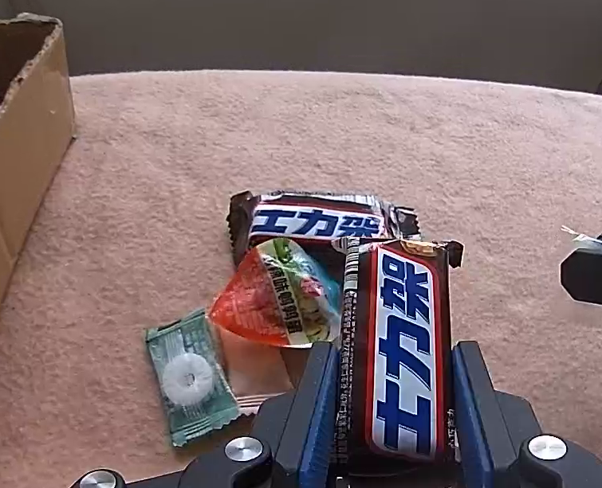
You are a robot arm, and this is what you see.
Give the 3D distance separating the surface at column 366, row 171 and the surface at column 147, row 220. Use a full sentence. -> The distance from the surface at column 366, row 171 to the surface at column 147, row 220 is 0.110 metres.
Give the 3D distance separating the surface at column 431, row 163 and the surface at column 176, row 429. Use a full sentence. -> The distance from the surface at column 431, row 163 to the surface at column 176, row 429 is 0.186 metres.
Give the 3D distance separating the surface at column 561, row 294 and the surface at column 521, row 483. Use a full sentence. -> The distance from the surface at column 561, row 294 to the surface at column 521, row 483 is 0.157 metres.
Where along the depth axis is the surface at column 366, row 171, counting from the camera? Use a full sentence. -> The surface at column 366, row 171 is at a depth of 0.246 metres.
Compare the surface at column 561, row 294 with the surface at column 176, row 429: which one is closer to the camera? Use a full sentence. -> Of the surface at column 561, row 294 and the surface at column 176, row 429, the shallower in depth is the surface at column 176, row 429.
Tell me how far into the scene the surface at column 385, row 181 sits, measured from the camera. Use a full sentence. -> The surface at column 385, row 181 has a depth from the camera of 0.242 metres.
Quick one: depth of the surface at column 431, row 163? Use a full sentence. -> In this image, the depth of the surface at column 431, row 163 is roughly 0.256 metres.
